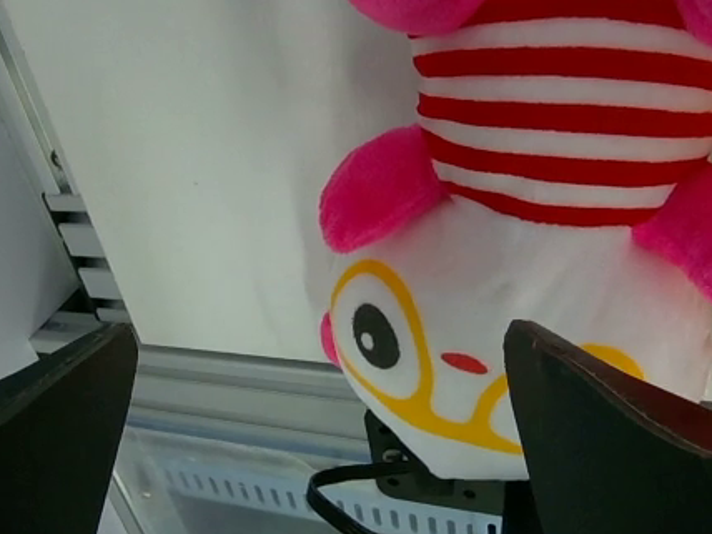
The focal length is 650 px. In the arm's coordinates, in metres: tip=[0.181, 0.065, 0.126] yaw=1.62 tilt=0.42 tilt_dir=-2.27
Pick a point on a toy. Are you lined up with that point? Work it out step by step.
Toy: at (583, 7)
Going straight down, the gripper lands at: (369, 234)
Offset right in the image ≈ 0.045 m
Offset up in the image ≈ 0.064 m
Image right, in the arm's axes = (cos(yaw), sin(yaw)) = (cos(1.62), sin(1.62)) = (-0.049, 0.999)
Image up, in the arm's axes = (-sin(yaw), cos(yaw)) = (-0.999, -0.049)
Move = offset right × image right + offset up × image up = 0.045 × (-0.049, 0.999) + 0.064 × (-0.999, -0.049) = (-0.066, 0.042) m
Target = tip + move = (0.181, 0.065) + (-0.066, 0.042) = (0.115, 0.107) m
Distance to move = √((-0.066)² + 0.042²) = 0.078 m
Lined up (within 0.02 m)? 0.078 ≥ 0.02, so no
